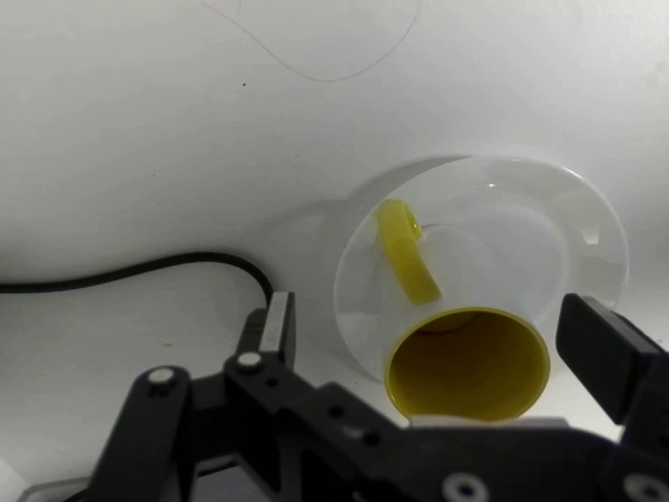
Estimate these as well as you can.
### Which is the closer of the two, the point at [71, 461] or the point at [629, 165]?
The point at [629, 165] sits closer.

### How much more depth does the point at [35, 340] have than the point at [648, 384], in cm?
Approximately 26.5 cm.

### Order the point at [638, 332] and the point at [89, 223] by distance to the camera: which is closest?
The point at [638, 332] is the nearer one.

### Find the distance between the white saucer near [592, 241] and the camera. Report lengths in cm.
It's about 32.1 cm away.

